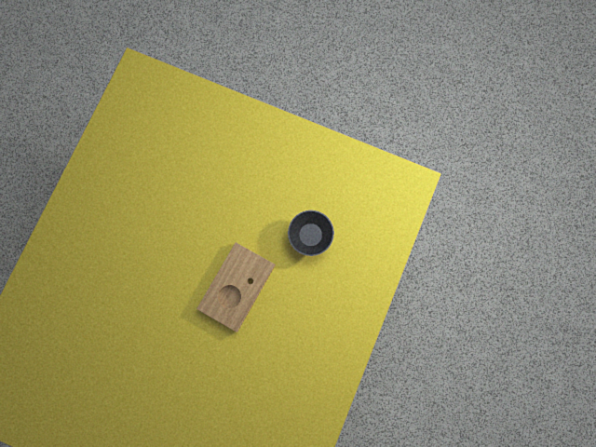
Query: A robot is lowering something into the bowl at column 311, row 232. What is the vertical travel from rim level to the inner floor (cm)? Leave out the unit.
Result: 3
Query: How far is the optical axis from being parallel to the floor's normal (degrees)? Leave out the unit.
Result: 9
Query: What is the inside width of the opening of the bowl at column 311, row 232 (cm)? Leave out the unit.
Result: 8
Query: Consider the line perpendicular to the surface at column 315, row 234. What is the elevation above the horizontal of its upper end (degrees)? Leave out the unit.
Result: 90
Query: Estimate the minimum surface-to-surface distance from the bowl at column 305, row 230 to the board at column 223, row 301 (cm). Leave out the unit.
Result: 5
